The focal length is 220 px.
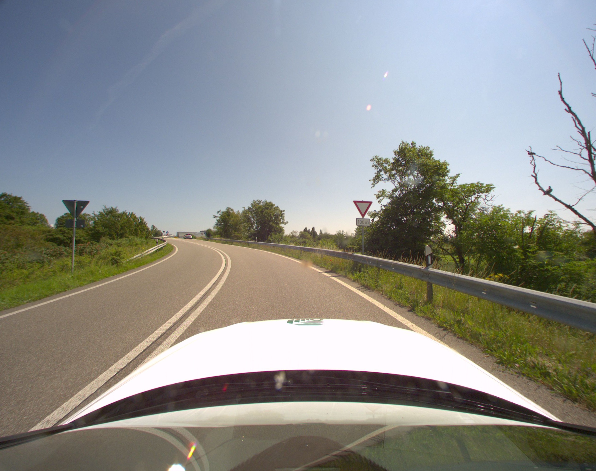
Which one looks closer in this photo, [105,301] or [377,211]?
[105,301]

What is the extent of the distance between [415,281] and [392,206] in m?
6.46

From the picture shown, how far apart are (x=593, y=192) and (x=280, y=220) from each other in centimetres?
3440

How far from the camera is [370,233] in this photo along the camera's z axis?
42.6ft

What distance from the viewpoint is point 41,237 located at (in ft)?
64.9

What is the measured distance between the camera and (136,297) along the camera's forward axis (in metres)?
5.90

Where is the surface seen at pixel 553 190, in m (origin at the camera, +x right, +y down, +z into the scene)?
(7.02, -1.20, 6.24)

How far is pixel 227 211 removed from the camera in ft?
179

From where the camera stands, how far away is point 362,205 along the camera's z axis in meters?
9.40

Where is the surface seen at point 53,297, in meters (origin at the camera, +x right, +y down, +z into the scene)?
(-6.80, 1.71, 6.10)

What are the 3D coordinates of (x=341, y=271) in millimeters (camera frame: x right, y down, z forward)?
(1542, 1450, 8684)

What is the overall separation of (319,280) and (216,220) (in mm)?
58501

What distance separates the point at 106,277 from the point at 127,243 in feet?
64.8

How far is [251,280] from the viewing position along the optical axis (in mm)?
7826

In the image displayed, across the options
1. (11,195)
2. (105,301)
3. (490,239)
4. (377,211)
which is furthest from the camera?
(11,195)

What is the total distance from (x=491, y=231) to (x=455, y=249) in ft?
5.82

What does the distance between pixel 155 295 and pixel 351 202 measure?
7550 millimetres

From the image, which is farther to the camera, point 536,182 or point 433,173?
point 433,173

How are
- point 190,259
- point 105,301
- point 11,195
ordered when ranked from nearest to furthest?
point 105,301
point 190,259
point 11,195

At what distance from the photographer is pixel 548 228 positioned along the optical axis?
19.2ft

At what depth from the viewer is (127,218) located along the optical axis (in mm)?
31810

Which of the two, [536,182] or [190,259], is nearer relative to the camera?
[536,182]

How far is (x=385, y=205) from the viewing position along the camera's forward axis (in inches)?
454
